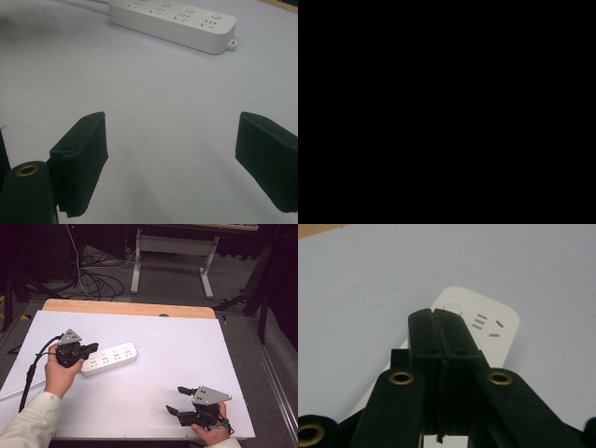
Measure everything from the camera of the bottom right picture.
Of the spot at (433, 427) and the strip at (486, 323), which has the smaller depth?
Looks like the spot at (433, 427).
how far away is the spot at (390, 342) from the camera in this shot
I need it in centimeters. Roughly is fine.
Maybe 24 cm.
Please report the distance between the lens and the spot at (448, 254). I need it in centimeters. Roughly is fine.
I'd estimate 34 cm.
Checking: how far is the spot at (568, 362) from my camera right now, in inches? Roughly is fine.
Approximately 10 in.
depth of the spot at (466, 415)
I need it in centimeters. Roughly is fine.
9 cm or so.
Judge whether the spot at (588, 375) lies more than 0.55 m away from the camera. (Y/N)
N
